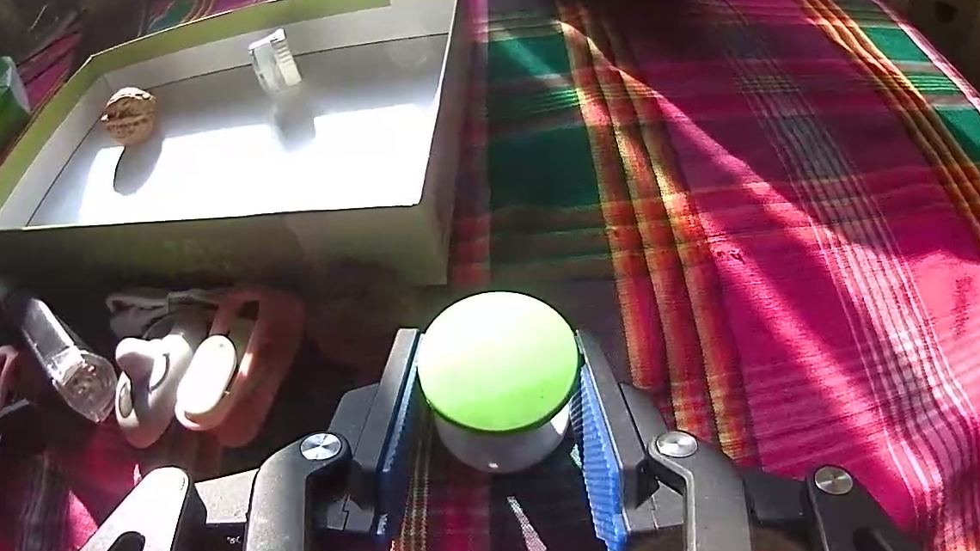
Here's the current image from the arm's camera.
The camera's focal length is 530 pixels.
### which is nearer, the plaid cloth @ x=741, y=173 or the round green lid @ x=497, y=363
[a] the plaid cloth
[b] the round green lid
b

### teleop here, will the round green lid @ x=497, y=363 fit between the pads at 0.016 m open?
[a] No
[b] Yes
a

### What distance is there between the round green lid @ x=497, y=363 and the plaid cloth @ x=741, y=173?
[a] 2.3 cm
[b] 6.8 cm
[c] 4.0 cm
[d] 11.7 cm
d

